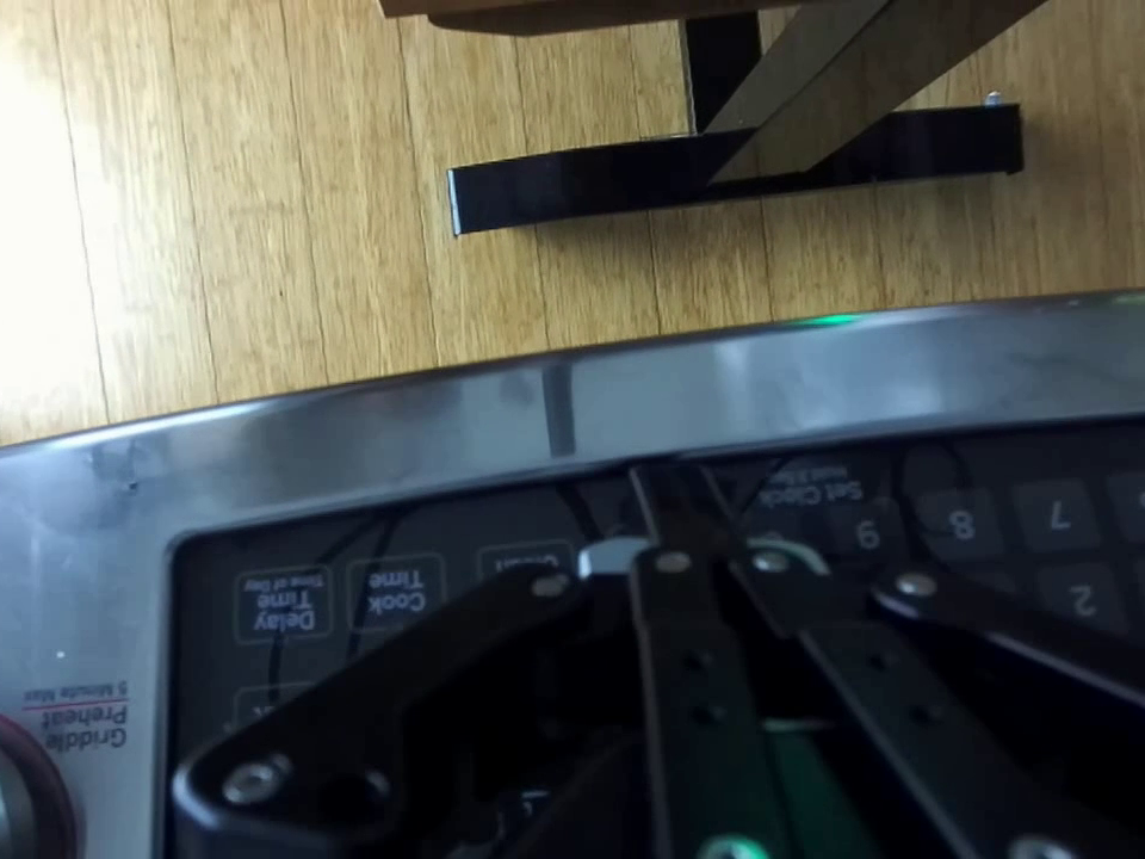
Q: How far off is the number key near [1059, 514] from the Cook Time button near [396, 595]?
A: Approximately 13.3 centimeters.
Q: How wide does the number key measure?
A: Just about 1.4 centimeters.
